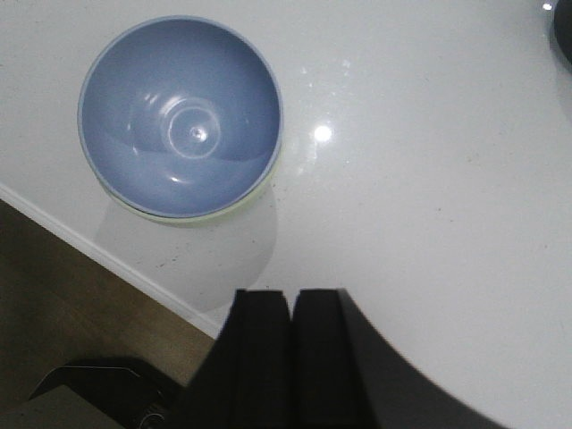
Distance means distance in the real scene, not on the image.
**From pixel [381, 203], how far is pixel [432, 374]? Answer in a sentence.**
The distance of pixel [381, 203] from pixel [432, 374] is about 12.7 cm.

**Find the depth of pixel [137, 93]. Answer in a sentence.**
The depth of pixel [137, 93] is 32.1 cm.

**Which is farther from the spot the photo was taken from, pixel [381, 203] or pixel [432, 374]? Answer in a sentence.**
Comparing how far pixel [381, 203] and pixel [432, 374] are from the camera, the farther is pixel [381, 203].

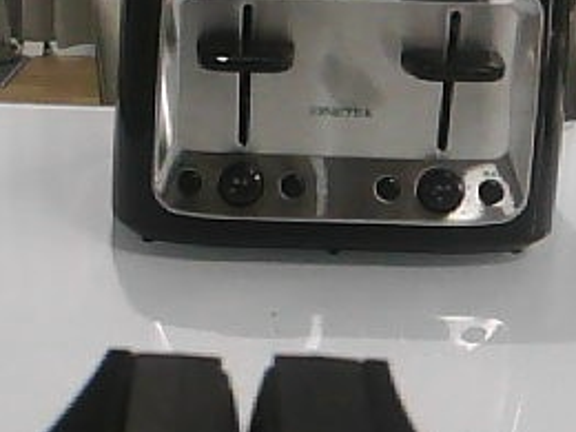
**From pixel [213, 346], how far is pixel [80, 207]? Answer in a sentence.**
The distance of pixel [213, 346] from pixel [80, 207] is about 21.0 cm.

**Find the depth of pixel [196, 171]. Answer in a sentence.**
The depth of pixel [196, 171] is 62.8 cm.

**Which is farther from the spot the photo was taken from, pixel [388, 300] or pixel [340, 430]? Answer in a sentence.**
Comparing how far pixel [388, 300] and pixel [340, 430] are from the camera, the farther is pixel [388, 300].

